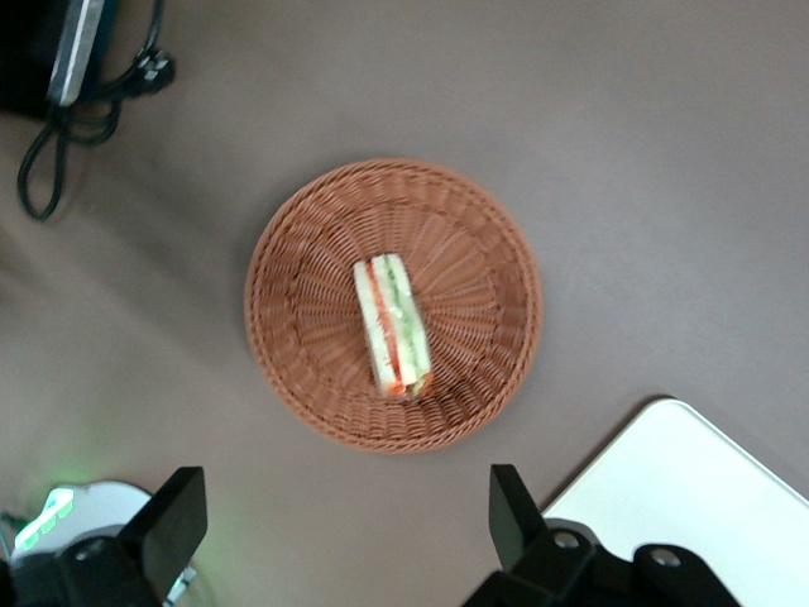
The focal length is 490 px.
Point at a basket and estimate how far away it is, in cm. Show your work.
Pixel: (464, 252)
Edges: (245, 306), (540, 306)
Size in the image = 540 - 245 = 295 px
Actual size ~ 28.8 cm
Depth = focal length * actual size / size in the image = 490 * 28.8 / 295 = 47.8 cm
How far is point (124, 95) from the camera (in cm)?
49.4
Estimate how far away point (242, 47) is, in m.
0.489
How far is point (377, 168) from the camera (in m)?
0.457
